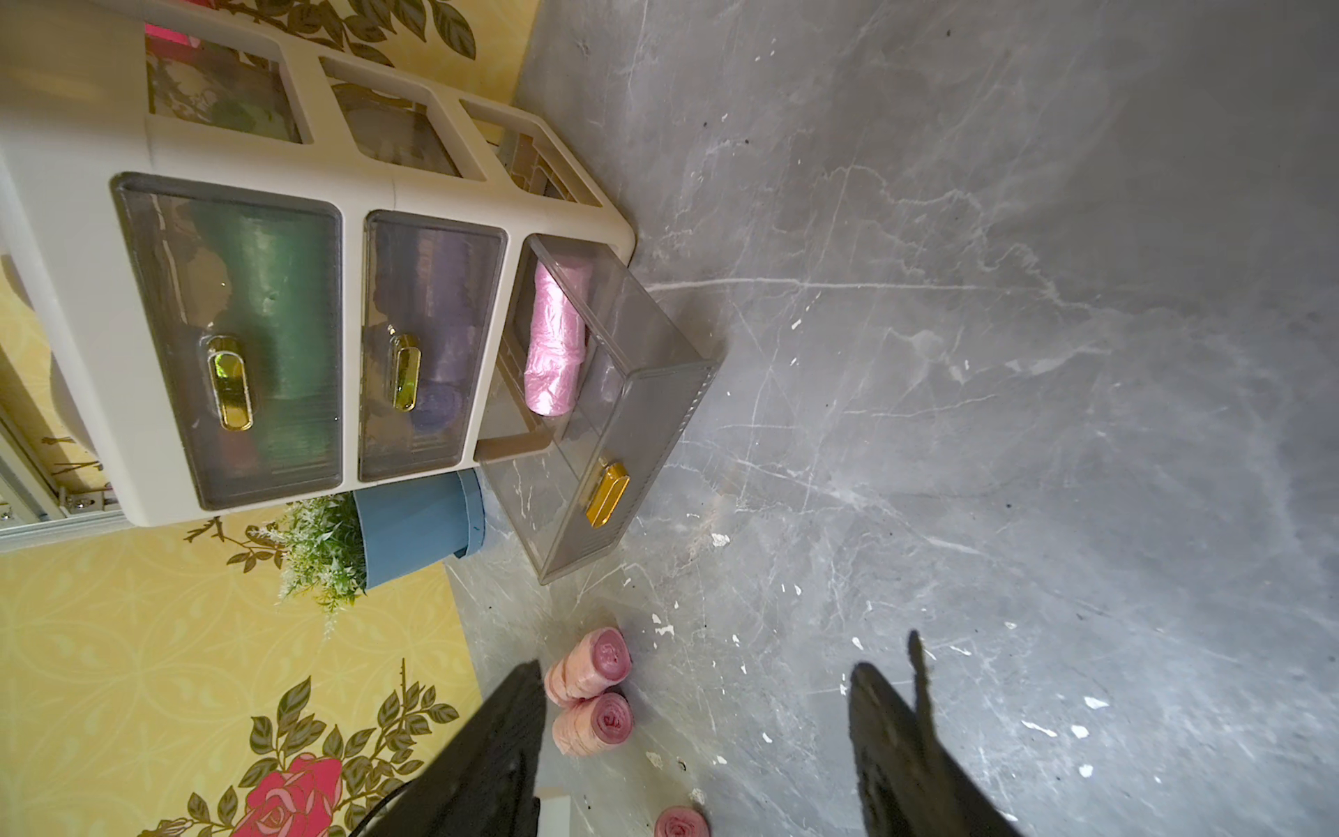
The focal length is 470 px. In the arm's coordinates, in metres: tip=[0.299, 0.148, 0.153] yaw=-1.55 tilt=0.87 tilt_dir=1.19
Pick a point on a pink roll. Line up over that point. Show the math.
Pink roll: at (554, 341)
Where the gripper would land: (952, 512)
Gap right in the picture ≈ -0.245 m
Gap up in the picture ≈ 0.062 m
Picture right, in the arm's axes = (cos(yaw), sin(yaw)) = (cos(-1.55), sin(-1.55)) = (0.021, -1.000)
Picture up, in the arm's axes = (-sin(yaw), cos(yaw)) = (1.000, 0.021)
Move = gap right × picture right + gap up × picture up = -0.245 × (0.021, -1.000) + 0.062 × (1.000, 0.021) = (0.057, 0.246) m
New position = tip + move = (0.299, 0.148) + (0.057, 0.246) = (0.356, 0.394) m
Distance to move = √(0.057² + 0.246²) = 0.253 m
Lined up before the move (within 0.02 m)? 0.253 ≥ 0.02, so no
